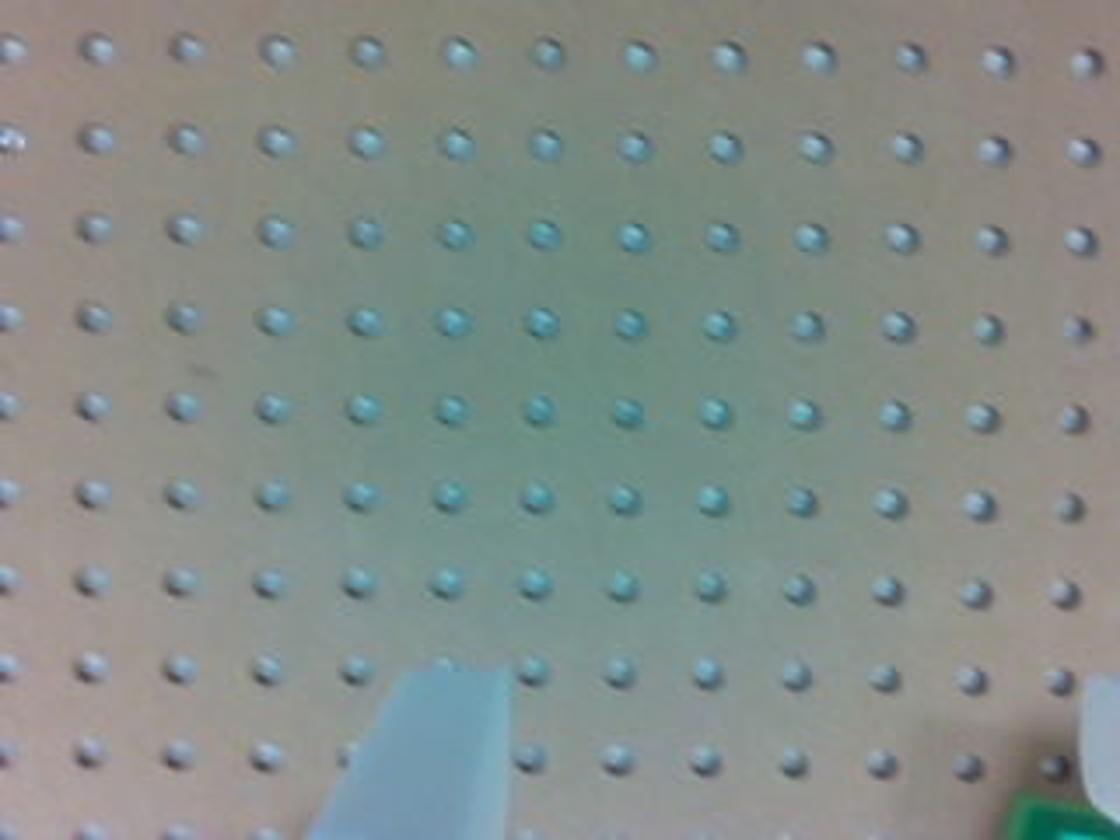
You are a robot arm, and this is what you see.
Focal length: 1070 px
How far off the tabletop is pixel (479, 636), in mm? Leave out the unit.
0

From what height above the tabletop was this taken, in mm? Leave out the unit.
302

